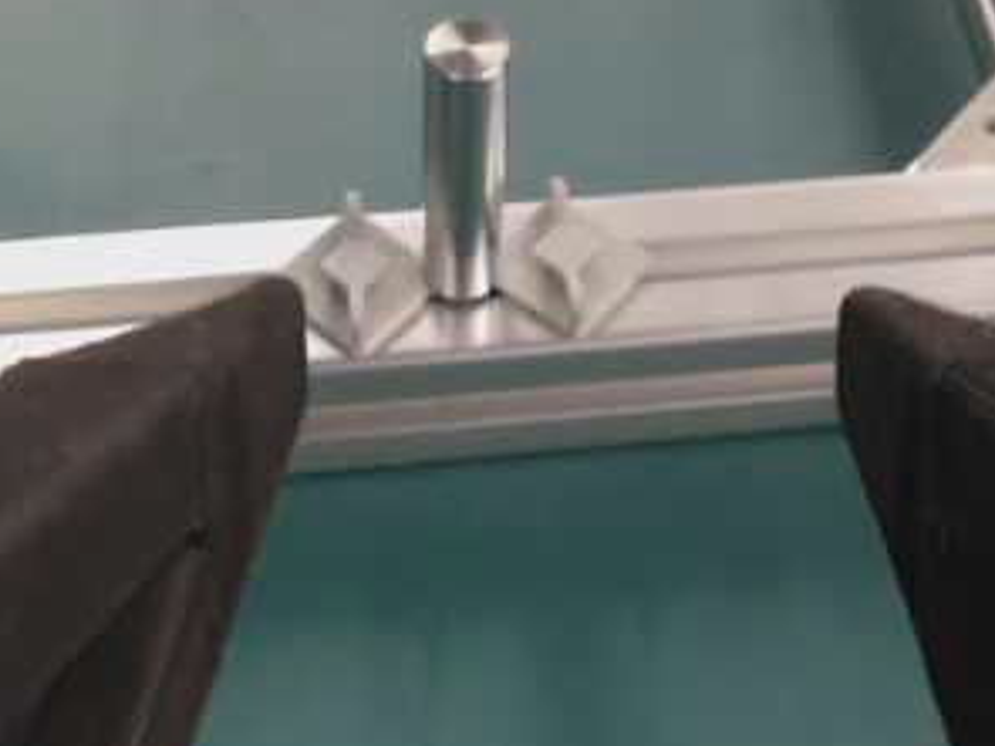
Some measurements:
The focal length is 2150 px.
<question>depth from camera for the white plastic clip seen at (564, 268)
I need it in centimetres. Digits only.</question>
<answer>33.4</answer>
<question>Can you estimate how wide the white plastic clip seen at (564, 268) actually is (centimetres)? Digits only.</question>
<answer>2.0</answer>
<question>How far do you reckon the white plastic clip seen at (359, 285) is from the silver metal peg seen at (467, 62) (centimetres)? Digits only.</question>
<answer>5.0</answer>
